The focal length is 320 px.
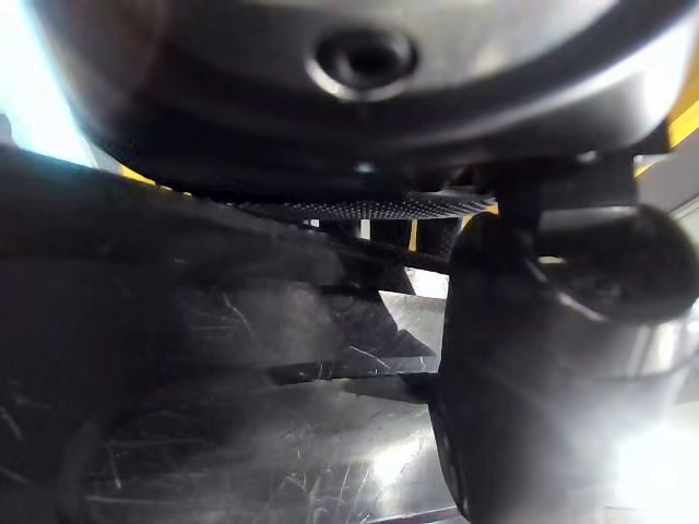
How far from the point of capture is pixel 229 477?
0.271ft

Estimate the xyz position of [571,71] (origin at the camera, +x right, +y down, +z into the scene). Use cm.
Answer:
(2.6, -2.6, 4.0)

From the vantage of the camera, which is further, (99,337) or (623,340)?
(99,337)

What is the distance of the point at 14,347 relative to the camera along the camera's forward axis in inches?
2.38

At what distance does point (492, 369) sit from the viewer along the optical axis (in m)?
0.06

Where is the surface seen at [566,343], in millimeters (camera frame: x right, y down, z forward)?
(32, 10, 51)

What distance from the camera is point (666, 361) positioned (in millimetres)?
41

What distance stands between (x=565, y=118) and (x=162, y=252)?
0.08 metres

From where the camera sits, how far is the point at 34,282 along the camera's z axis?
6.2 cm

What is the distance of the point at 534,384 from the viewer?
0.186ft

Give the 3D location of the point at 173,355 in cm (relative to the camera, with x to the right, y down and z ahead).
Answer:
(-4.6, 1.8, 7.8)

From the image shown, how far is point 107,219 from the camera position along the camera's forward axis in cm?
6.9

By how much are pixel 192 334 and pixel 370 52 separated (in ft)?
0.24

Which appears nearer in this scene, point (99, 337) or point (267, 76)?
point (267, 76)

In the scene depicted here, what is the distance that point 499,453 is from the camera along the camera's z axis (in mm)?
65

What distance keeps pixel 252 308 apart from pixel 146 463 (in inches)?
1.65

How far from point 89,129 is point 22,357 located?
0.149 ft

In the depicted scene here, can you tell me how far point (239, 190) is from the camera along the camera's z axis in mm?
69

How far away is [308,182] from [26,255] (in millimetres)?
56

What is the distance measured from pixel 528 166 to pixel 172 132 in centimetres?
5.9
